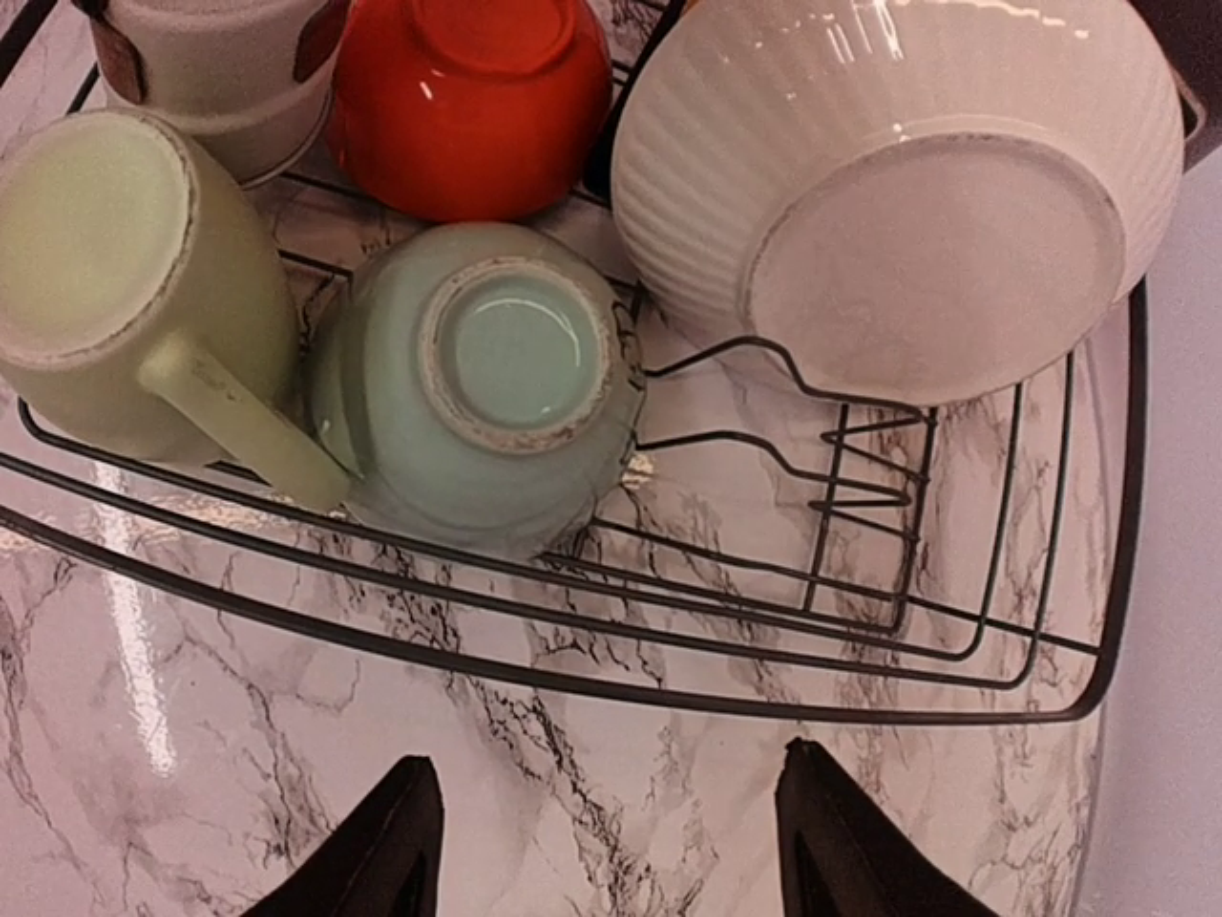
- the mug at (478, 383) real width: 101mm
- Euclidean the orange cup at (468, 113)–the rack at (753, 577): 211mm
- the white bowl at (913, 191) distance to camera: 143mm
